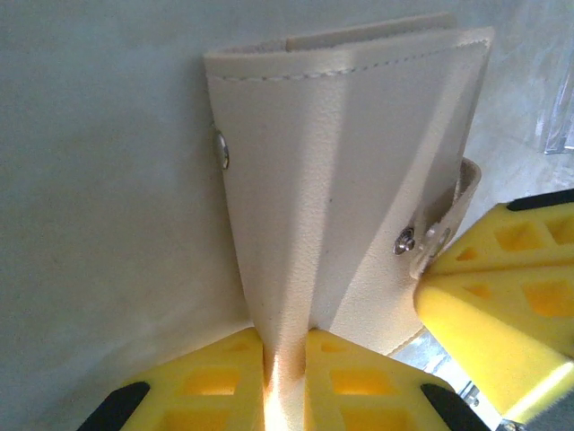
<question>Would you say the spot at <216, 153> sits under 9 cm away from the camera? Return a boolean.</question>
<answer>true</answer>
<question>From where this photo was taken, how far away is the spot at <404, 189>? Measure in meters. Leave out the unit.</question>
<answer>0.09</answer>
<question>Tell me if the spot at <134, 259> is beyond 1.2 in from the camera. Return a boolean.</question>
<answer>true</answer>
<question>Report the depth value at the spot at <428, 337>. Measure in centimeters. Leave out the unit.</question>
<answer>20</answer>
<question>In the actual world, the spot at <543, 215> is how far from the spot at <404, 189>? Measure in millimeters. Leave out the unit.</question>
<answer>48</answer>
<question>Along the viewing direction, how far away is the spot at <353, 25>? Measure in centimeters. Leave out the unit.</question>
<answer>8</answer>
